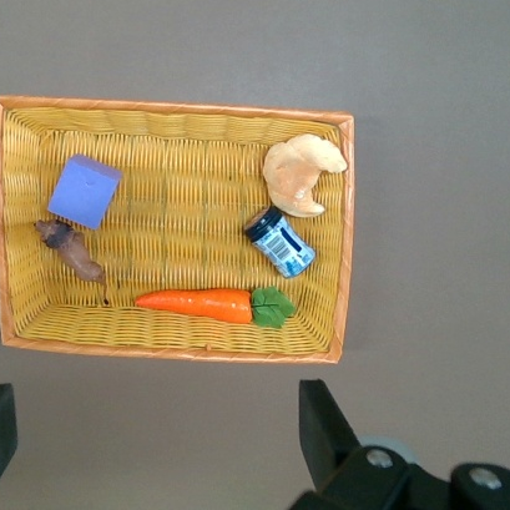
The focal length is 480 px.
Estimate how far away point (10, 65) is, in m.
0.57
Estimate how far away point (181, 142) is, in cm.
56.8
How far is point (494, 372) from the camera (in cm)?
61.0
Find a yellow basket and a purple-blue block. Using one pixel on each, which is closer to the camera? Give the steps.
Yellow basket: at (190, 160), depth: about 57.2 cm
Purple-blue block: at (86, 185), depth: about 51.8 cm
Compare the depths: 51.8 < 57.2
Closer: purple-blue block
